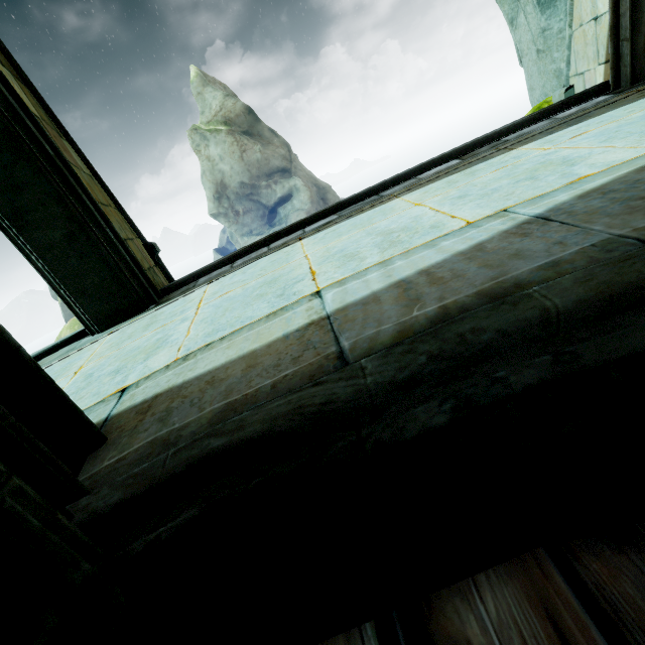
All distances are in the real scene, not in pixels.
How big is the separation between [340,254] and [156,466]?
1.50 meters

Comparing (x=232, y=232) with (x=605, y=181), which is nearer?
(x=605, y=181)

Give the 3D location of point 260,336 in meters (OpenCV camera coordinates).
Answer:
(-0.24, 0.05, 1.27)

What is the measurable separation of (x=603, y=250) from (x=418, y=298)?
17.7 inches

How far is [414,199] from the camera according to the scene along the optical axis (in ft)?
8.11

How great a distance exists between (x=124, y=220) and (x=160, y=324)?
2.84 m

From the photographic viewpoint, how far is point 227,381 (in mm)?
1038

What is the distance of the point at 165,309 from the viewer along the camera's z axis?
289 cm

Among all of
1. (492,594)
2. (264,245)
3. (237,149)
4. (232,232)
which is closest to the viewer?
(492,594)

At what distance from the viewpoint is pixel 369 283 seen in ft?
4.17

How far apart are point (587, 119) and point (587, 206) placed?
1999 mm

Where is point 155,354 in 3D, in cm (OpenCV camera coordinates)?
(-88, 17, 171)

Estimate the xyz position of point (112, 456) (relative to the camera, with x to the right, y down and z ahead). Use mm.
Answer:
(-604, 384, 927)

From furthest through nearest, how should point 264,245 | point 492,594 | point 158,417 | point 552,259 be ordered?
point 264,245 > point 158,417 > point 552,259 > point 492,594

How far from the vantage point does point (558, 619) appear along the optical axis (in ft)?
2.20

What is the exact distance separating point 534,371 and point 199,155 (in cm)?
4842

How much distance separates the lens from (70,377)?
2.11 m

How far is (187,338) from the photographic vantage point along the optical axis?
172 cm

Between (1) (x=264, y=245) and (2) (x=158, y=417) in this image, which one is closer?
(2) (x=158, y=417)

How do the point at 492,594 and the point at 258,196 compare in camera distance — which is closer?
the point at 492,594

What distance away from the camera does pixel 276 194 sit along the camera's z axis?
40.9 m

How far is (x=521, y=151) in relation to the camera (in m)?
2.32

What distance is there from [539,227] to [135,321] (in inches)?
125
